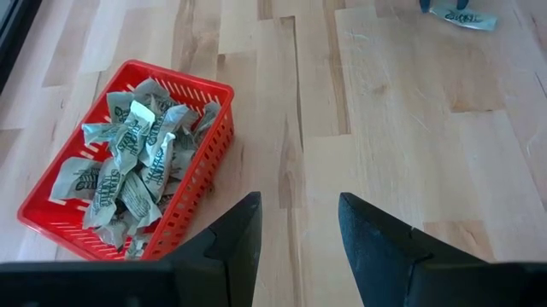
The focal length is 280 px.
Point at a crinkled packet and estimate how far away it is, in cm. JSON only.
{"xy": [74, 186], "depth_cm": 21.0}
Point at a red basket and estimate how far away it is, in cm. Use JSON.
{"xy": [52, 216], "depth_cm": 21.1}
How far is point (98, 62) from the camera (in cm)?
32.7
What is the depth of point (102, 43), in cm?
33.8
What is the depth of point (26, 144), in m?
0.295
